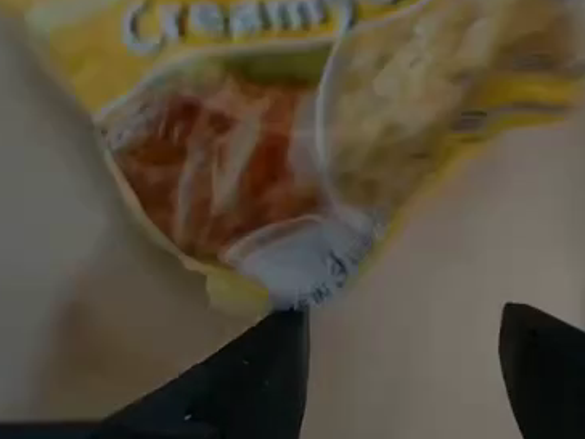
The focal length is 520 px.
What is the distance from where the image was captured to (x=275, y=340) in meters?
0.083

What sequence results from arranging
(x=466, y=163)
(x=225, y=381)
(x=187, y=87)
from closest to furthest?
(x=225, y=381)
(x=187, y=87)
(x=466, y=163)

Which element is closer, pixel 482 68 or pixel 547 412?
pixel 547 412

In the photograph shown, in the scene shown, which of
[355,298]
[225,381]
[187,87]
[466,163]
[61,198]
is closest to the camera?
[225,381]

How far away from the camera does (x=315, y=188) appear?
0.345 ft

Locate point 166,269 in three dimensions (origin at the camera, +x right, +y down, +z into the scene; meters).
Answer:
(-0.030, 0.012, 0.131)

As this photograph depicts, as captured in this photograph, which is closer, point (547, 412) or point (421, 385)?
point (547, 412)

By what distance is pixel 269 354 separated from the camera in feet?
0.257

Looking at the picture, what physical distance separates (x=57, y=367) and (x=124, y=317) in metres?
0.017

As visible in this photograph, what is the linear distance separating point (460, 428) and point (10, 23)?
0.523 ft

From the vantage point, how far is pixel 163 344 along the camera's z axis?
0.419ft

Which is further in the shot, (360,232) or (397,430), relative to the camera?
(397,430)

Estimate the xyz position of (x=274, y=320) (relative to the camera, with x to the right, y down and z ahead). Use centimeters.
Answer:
(-0.3, 1.8, 9.3)

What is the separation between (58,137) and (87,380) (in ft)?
0.182

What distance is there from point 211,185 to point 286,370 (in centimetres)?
4.0

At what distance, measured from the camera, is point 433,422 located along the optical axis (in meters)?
0.149

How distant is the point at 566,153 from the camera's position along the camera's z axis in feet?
0.607

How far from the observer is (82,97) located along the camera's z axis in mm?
106

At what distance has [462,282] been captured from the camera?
16.0 cm

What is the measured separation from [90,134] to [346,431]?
0.327 ft

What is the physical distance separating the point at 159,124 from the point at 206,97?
0.034ft

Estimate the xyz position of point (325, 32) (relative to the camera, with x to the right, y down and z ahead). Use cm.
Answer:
(0.7, -3.8, 10.7)

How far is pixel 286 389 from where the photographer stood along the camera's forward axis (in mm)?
85
